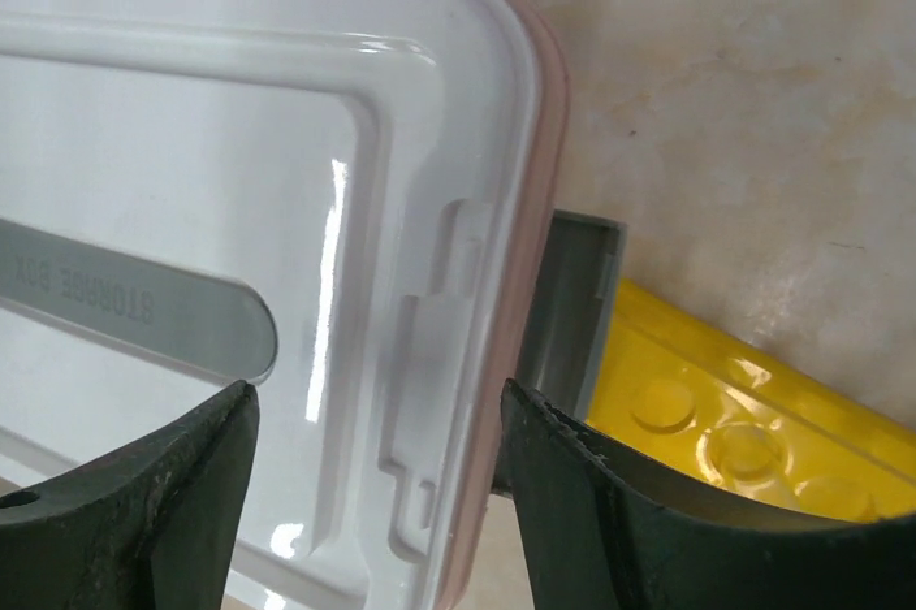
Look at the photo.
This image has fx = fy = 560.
How far in front of the end effector tip, along its axis, is the lid located at (201,195)?
Options: 10 millimetres | 33 millimetres | 60 millimetres | 18 millimetres
60 millimetres
how much do we shift the wrist sideways to center the fingers on the lid located at (201,195)
Options: left 56 millimetres | right 56 millimetres
left 56 millimetres
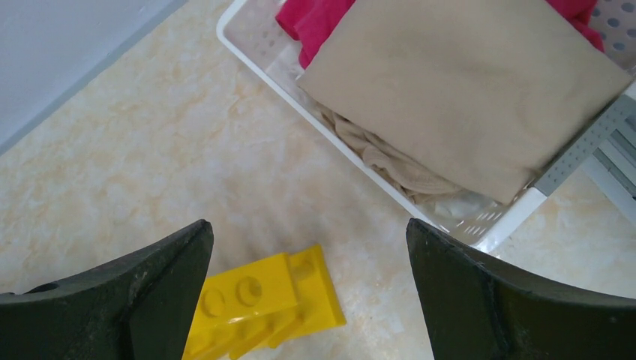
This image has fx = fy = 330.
How far in front of the end effector tip, along its axis, is the white perforated basket located at (250,33)?
Options: 733 millimetres | 236 millimetres | 1291 millimetres | 416 millimetres
236 millimetres
how much do we shift the wrist sideways to center the fingers on the white perforated basket located at (250,33)
Options: left 62 millimetres | right 62 millimetres
left 62 millimetres
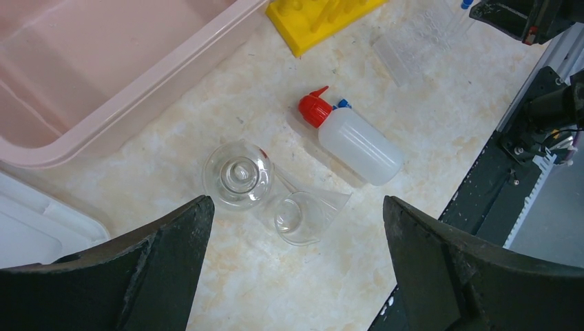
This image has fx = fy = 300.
How far in front of the end effector tip, along its axis, is the white squeeze bottle located at (351,139)?
Options: 47 millimetres | 73 millimetres | 115 millimetres | 180 millimetres
180 millimetres
how much do we shift the wrist sideways to center the fingers on the white squeeze bottle located at (351,139)
Options: right 67 millimetres | left 67 millimetres
right 67 millimetres
